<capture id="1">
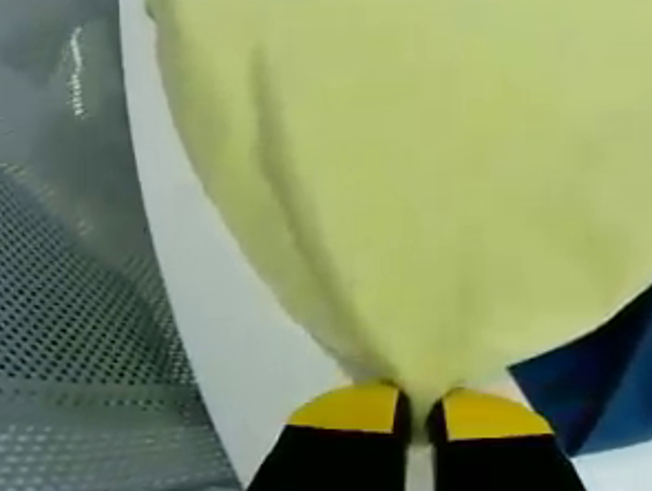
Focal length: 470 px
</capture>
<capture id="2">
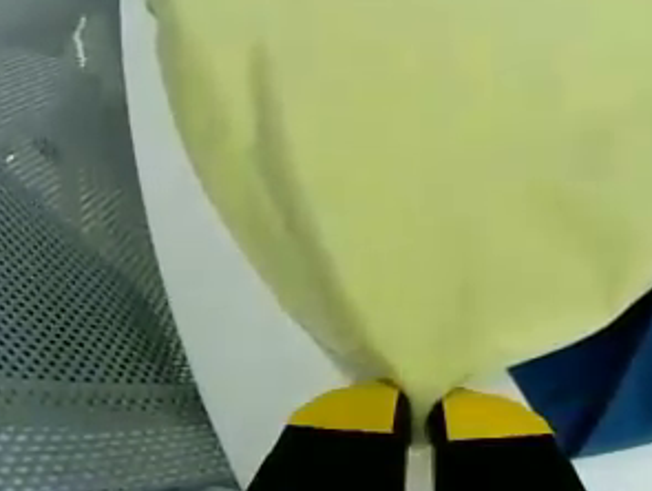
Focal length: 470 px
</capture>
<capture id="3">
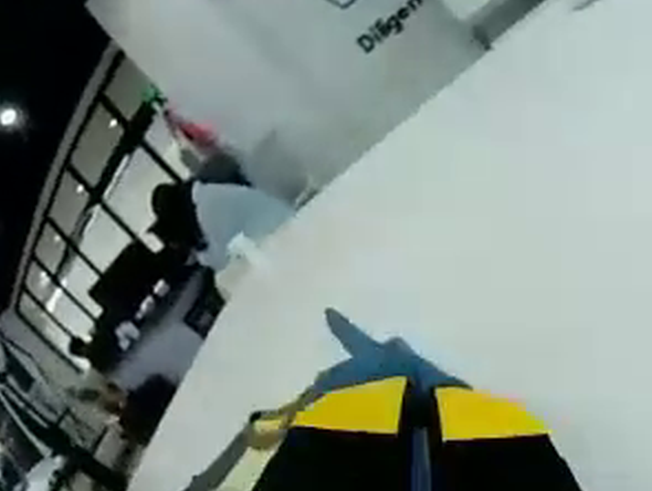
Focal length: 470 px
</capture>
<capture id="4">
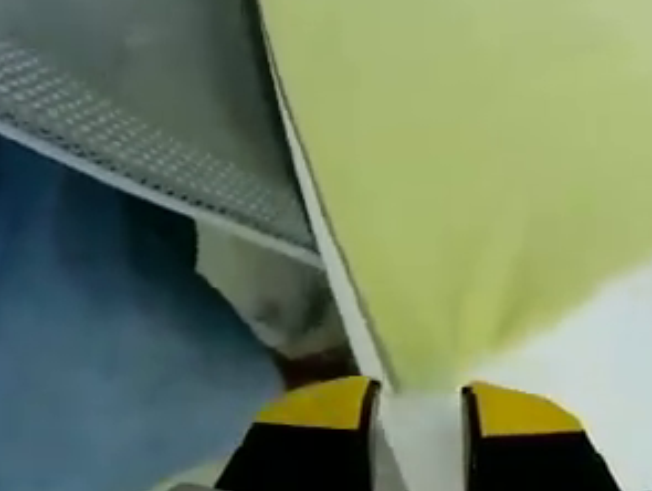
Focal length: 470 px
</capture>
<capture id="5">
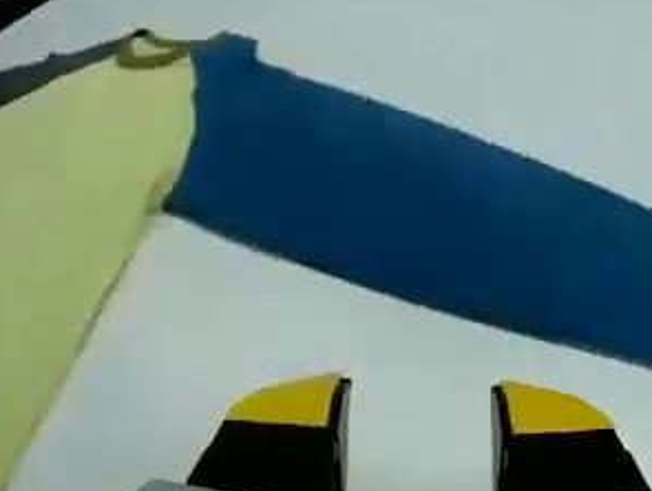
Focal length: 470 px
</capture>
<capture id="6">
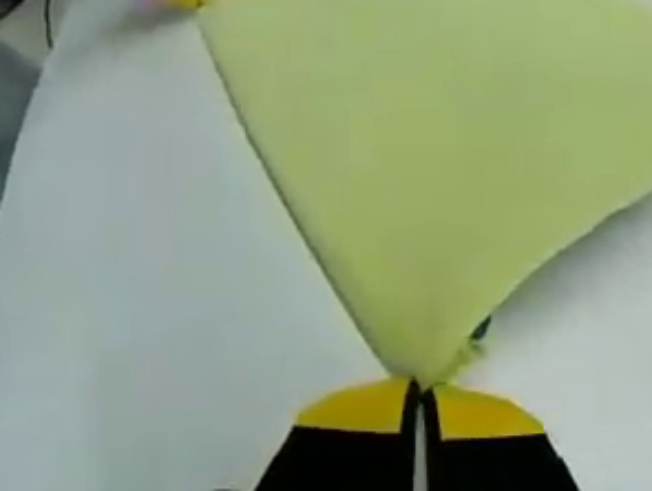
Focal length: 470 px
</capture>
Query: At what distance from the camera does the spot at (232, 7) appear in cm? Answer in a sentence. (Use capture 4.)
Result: Seen from the camera, the spot at (232, 7) lies at a depth of 24.1 centimeters.
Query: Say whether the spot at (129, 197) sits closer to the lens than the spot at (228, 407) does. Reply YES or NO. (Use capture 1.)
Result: NO.
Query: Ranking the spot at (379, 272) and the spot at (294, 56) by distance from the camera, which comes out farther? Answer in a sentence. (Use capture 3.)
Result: Comparing the spot at (294, 56) and the spot at (379, 272), the more distant object is the spot at (294, 56).
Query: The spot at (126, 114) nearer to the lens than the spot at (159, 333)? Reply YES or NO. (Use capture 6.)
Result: NO.
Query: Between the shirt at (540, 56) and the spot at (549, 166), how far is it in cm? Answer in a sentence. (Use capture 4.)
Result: The distance separating the spot at (549, 166) and the shirt at (540, 56) is roughly 5.8 centimeters.
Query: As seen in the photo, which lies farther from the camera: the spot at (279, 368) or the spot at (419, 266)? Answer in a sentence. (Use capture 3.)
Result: Between the spot at (279, 368) and the spot at (419, 266), the one lying at greater depth is the spot at (279, 368).
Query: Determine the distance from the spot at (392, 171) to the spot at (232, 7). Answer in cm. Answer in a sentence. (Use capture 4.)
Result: The distance of the spot at (392, 171) from the spot at (232, 7) is about 14.8 centimeters.
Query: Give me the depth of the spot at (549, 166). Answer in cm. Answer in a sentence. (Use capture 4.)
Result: Seen from the camera, the spot at (549, 166) lies at a depth of 16.0 centimeters.
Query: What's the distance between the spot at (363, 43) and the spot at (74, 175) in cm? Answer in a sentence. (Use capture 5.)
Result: The vector from the spot at (363, 43) to the spot at (74, 175) has a length of 25.3 centimeters.
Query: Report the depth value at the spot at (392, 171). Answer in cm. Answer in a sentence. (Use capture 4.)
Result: The camera's distance to the spot at (392, 171) comes out to 17.6 centimeters.
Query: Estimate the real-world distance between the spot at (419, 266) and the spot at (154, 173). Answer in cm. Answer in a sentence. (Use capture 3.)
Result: distance from the spot at (419, 266) to the spot at (154, 173) is roughly 414.6 centimeters
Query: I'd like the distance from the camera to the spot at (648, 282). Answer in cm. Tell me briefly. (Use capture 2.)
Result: The scene depth at the spot at (648, 282) is 11.1 centimeters.
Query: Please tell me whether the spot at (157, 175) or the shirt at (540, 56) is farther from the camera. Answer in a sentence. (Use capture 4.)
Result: From the camera's viewpoint, the farther of the spot at (157, 175) and the shirt at (540, 56) is the shirt at (540, 56).
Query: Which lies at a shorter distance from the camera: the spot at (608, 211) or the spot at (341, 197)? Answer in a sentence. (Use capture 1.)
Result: The spot at (608, 211) and the spot at (341, 197) differ in depth, and the closer of them is the spot at (608, 211).
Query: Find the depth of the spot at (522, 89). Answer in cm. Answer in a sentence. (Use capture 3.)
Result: The picture puts the spot at (522, 89) at a depth of 60.8 centimeters.
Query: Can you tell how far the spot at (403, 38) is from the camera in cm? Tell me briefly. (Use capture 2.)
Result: The scene depth at the spot at (403, 38) is 17.2 centimeters.
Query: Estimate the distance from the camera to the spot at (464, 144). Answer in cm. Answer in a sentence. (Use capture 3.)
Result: The spot at (464, 144) lies at roughly 64.4 centimeters from the camera.
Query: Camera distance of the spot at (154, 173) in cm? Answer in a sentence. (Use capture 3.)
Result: The range from the camera to the spot at (154, 173) is 420.2 centimeters.
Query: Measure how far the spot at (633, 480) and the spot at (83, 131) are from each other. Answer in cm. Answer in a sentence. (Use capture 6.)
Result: Going straight from the spot at (633, 480) to the spot at (83, 131) covers 35.0 centimeters.
